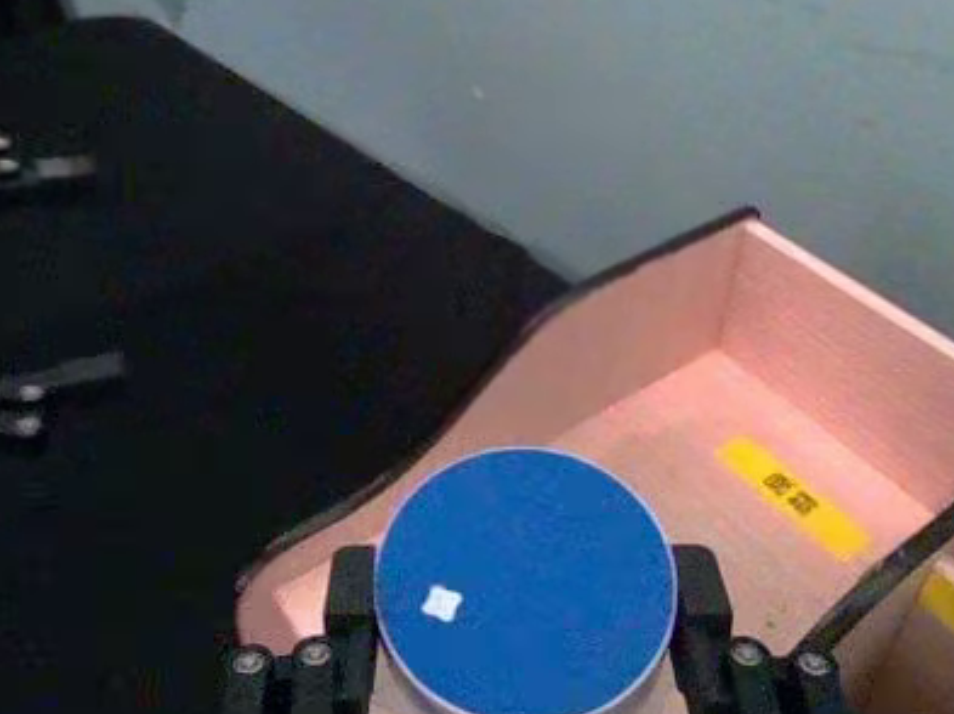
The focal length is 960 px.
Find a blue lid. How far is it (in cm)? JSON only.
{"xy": [525, 569], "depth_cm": 14.8}
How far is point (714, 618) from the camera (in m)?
0.145
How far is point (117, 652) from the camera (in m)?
0.333
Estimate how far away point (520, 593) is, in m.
0.145
